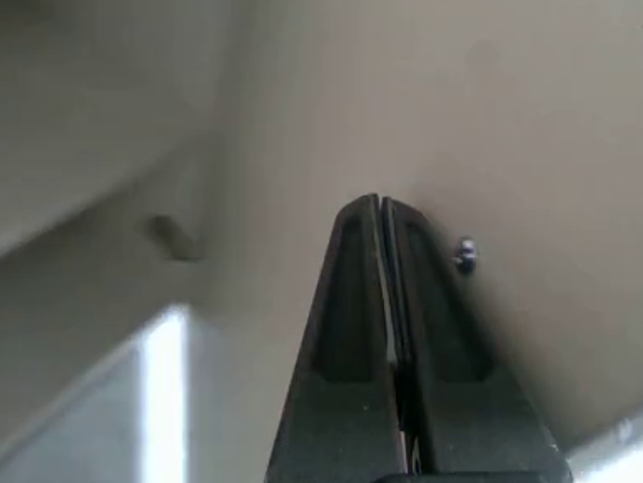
Q: Distance from camera: which is greater, the point at (209, 136) or the point at (121, 253)?
A: the point at (121, 253)
Q: Relative to the camera, is the point at (17, 176) farther off than the point at (139, 59)?
A: no
Q: How far off is the point at (209, 136) from the point at (121, 253)?
A: 263 mm
Q: How far is the point at (25, 9) from where the picture was taken?
A: 551 mm
